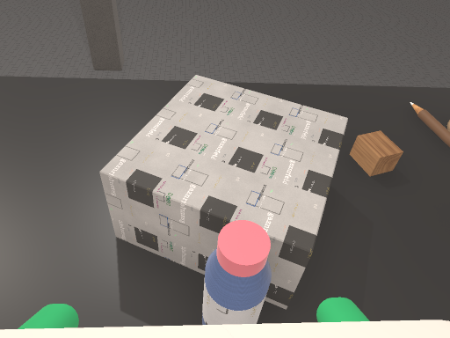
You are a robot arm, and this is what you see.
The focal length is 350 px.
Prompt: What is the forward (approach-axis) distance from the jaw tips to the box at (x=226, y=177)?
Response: 14.8 centimeters

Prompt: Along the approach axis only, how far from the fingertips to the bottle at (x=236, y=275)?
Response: 8.0 centimeters

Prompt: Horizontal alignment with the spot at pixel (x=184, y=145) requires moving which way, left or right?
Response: Left

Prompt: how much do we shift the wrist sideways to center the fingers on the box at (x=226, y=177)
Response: Right by 1.0 centimeters

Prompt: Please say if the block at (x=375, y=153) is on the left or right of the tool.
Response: Right

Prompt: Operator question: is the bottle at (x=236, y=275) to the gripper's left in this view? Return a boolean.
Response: False

